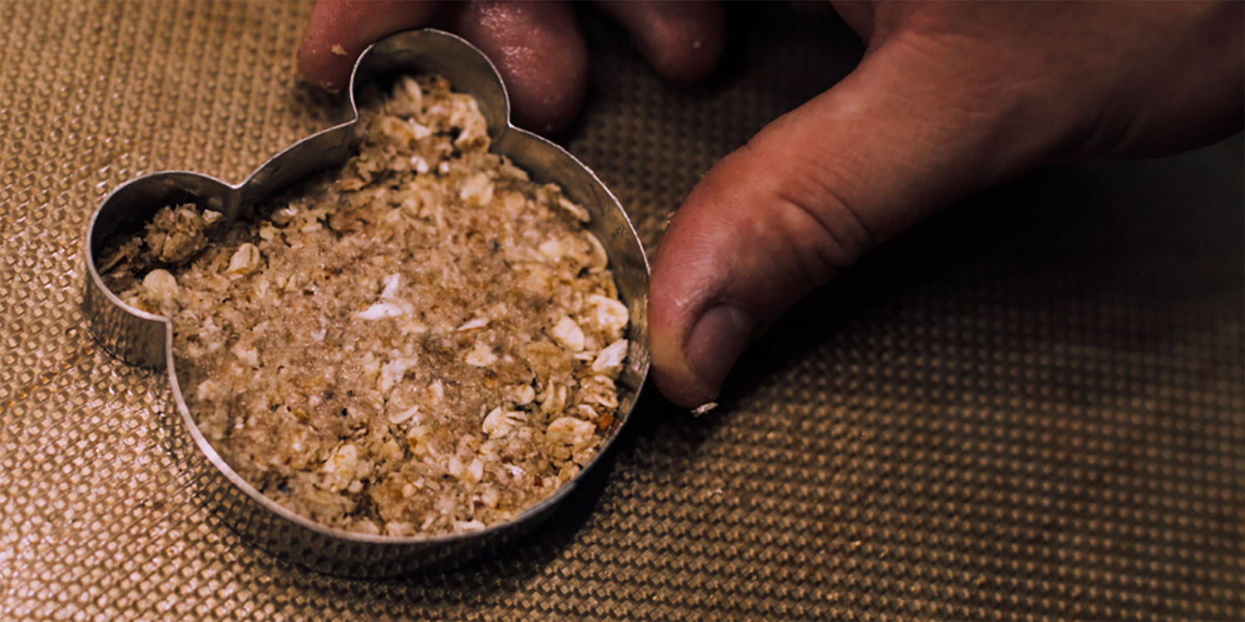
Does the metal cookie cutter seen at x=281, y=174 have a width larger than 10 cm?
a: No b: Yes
a: No
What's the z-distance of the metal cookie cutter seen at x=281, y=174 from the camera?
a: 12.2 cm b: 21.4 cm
b: 21.4 cm
